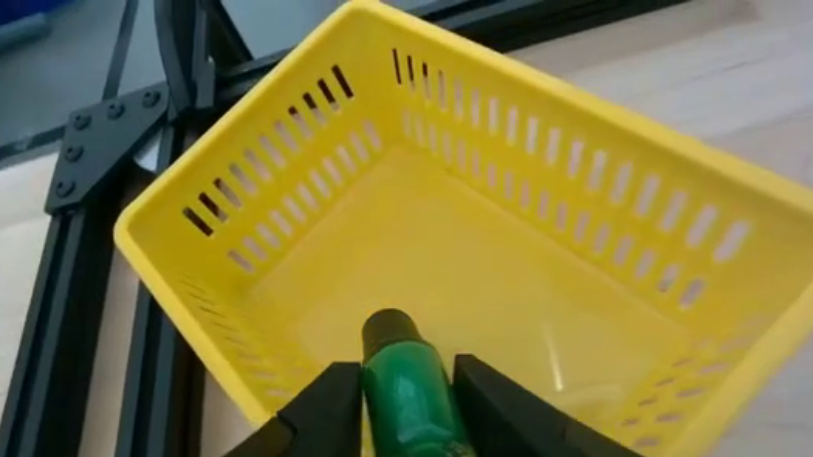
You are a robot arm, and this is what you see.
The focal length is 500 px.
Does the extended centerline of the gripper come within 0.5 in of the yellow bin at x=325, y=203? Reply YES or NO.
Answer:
NO.
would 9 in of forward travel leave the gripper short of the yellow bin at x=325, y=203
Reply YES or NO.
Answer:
NO.
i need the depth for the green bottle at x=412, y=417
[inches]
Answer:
3.4
